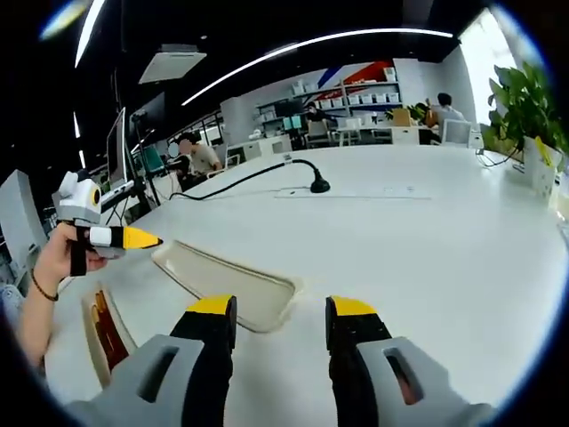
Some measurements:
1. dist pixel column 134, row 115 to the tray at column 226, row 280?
I get 193.5cm.
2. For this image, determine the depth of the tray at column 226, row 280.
Approximately 17.8cm.
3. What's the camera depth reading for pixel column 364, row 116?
About 236.8cm.
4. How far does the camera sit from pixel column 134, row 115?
About 117.8cm.
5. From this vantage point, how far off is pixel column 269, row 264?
Close to 19.0cm.
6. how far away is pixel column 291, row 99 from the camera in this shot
The depth is 437.9cm.
